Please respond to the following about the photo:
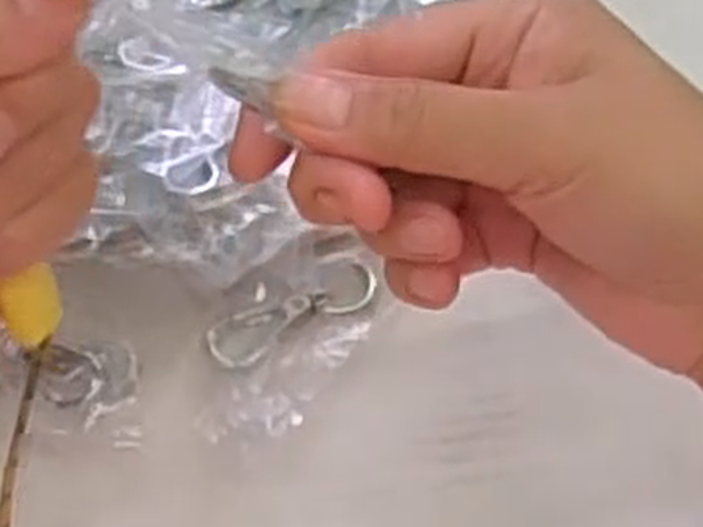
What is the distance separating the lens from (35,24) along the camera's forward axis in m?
0.274

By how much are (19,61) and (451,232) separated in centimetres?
10.7

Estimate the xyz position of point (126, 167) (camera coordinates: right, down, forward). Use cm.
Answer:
(-6.6, -2.9, 36.8)

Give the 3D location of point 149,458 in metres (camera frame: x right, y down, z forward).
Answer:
(-0.057, 0.056, 0.359)

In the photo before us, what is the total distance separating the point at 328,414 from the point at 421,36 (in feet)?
0.399

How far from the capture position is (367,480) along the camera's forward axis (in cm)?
36.0

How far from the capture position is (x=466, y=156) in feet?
0.932

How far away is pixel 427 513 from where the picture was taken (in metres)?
0.357

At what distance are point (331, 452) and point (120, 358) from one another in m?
0.069

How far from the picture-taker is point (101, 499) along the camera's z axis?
0.355m

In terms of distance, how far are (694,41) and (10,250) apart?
0.830 feet

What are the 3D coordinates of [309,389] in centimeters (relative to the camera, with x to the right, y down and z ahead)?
(-1.2, 3.8, 36.9)

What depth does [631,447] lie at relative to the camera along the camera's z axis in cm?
36.2

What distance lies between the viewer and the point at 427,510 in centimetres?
35.8

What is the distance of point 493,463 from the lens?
364 mm

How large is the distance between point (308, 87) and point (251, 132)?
0.020 m

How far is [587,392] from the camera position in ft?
1.225
